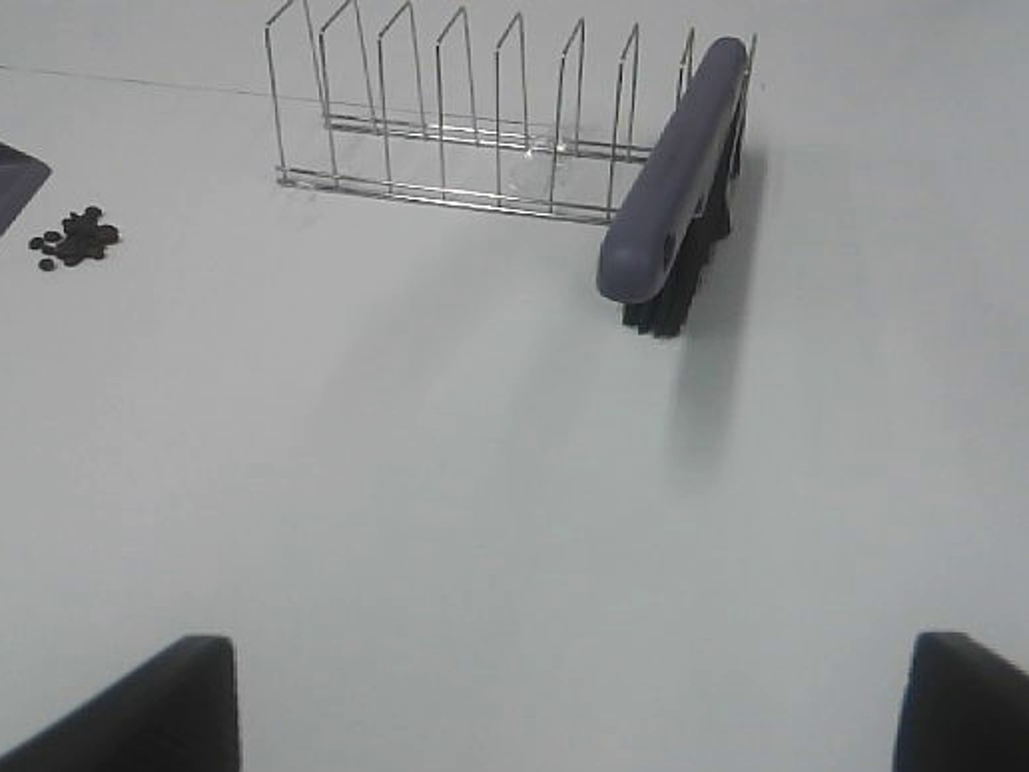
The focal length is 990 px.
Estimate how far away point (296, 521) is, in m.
0.452
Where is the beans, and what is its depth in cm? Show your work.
Position in the image: (74, 238)
Opposite edges: (41, 266), (106, 223)
Size in the image = √((106 - 41)² + (266 - 223)²) = 78 px
Real size ≈ 4.8 cm
Distance = focal length · real size / size in the image = 990 · 4.8 / 78 = 60.9 cm
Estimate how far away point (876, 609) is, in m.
0.430
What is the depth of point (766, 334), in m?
0.564
